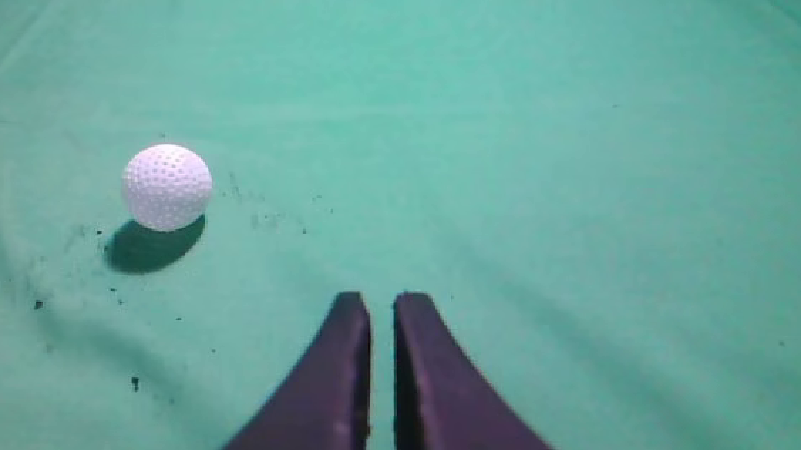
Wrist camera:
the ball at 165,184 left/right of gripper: Left.
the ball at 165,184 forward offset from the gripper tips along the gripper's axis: 6.9 inches.
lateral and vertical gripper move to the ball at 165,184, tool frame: Left 3.5 inches and down 2.8 inches.
